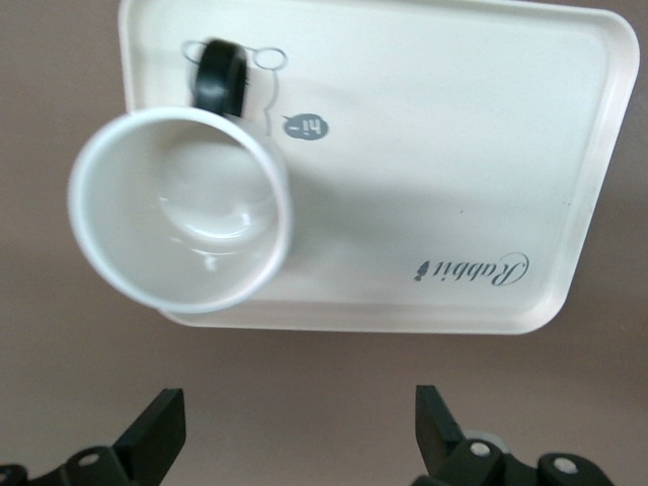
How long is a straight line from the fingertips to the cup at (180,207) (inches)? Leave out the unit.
6.0
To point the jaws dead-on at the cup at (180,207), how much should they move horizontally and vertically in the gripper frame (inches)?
3.4 to the left; 3.2 up
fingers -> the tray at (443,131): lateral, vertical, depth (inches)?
3.4 to the right; 5.1 up; 4.0 forward
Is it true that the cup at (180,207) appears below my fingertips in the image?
no
